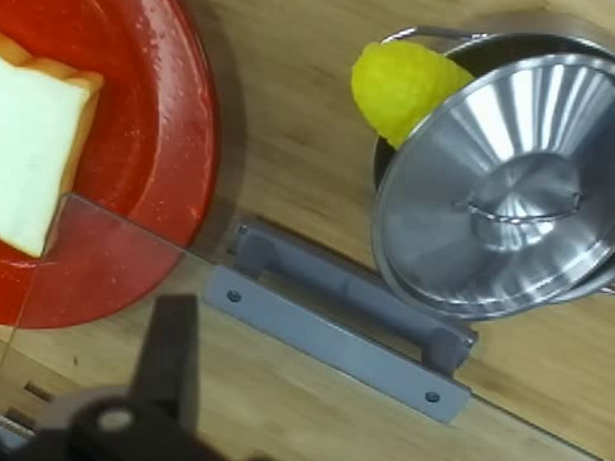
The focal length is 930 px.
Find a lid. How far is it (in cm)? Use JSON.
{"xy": [522, 174], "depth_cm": 35.0}
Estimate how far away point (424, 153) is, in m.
0.336
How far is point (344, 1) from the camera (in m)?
0.417
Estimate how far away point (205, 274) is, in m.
0.475
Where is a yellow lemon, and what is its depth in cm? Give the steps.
Position in the image: (404, 77)
Edge pixels: (363, 114), (432, 51)
Apparent size = √((432 - 363)² + (114 - 51)²) = 93 px
Real size ≈ 3.3 cm
Distance from the camera = focal length · real size / apparent size = 930 · 3.3 / 93 = 33.0 cm
